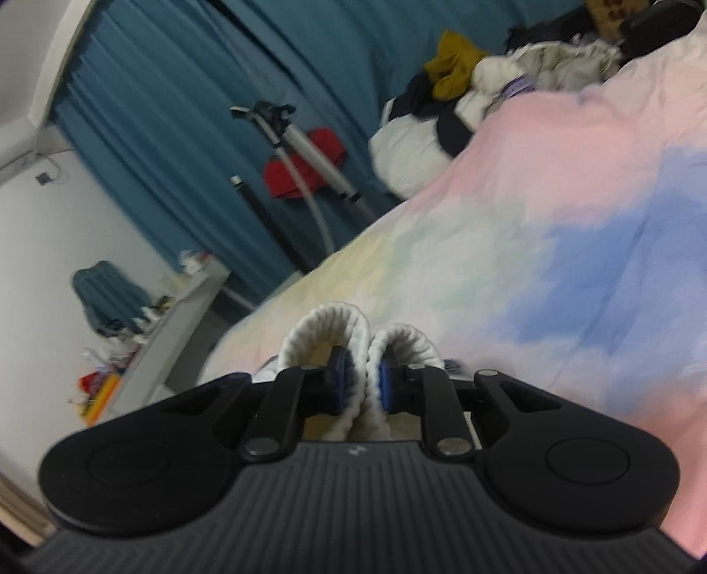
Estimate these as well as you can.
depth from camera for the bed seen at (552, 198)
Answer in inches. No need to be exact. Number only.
12
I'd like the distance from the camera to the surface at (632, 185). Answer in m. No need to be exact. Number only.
0.24
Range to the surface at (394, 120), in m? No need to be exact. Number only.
1.27
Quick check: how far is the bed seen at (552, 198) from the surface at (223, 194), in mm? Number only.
1775
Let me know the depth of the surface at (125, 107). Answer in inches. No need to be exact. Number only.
54
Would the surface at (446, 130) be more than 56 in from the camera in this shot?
No
